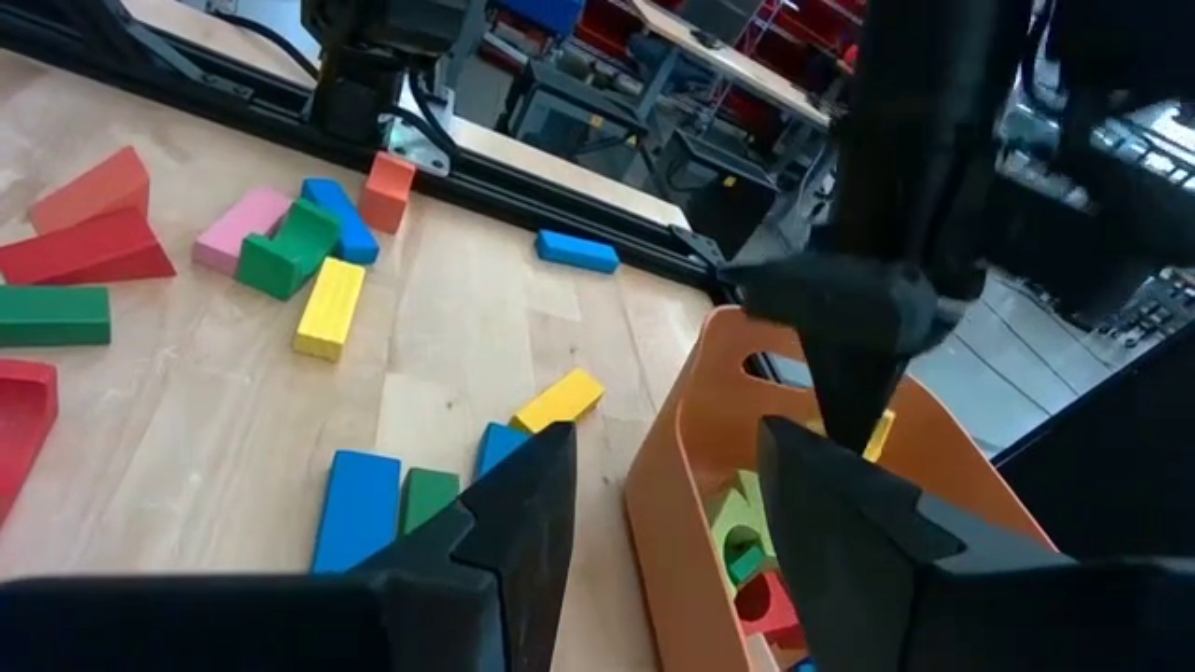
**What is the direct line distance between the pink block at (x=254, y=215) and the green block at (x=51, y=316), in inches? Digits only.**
4.9

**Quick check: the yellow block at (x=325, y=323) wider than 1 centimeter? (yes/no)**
yes

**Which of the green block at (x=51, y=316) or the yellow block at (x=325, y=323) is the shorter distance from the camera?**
green block

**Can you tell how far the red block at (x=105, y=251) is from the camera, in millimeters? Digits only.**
287

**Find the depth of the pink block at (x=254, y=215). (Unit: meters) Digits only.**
0.354

